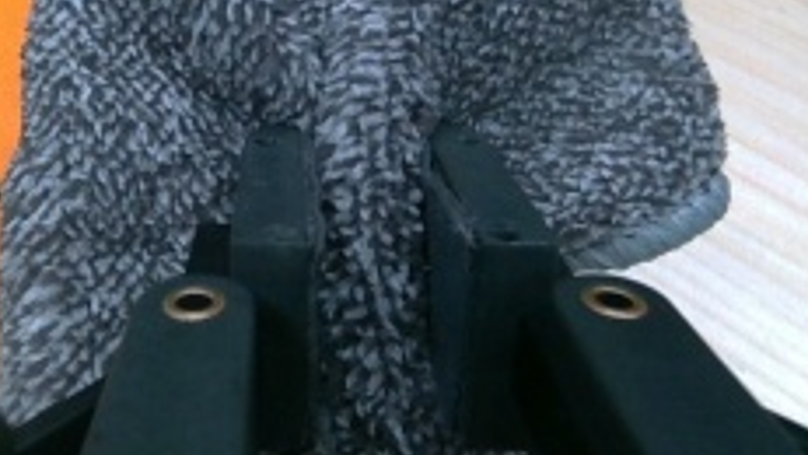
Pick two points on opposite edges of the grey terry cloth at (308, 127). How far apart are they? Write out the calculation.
Physical size ~ 9.2 cm
Edges: (25, 117), (720, 142)
Size in the image = sqrt((720 - 25)**2 + (142 - 117)**2) = 695 px
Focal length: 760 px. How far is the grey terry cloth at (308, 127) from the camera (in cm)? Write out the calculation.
Distance from the camera = focal length * physical size / size in the image = 760 * 9.2 / 695 = 10.1 cm
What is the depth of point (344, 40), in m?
0.096
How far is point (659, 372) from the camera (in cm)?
5.9
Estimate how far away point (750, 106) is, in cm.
24.7
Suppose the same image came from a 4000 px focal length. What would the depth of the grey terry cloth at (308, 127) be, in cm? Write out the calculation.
Distance from the camera = focal length * physical size / size in the image = 4000 * 9.2 / 695 = 52.9 cm
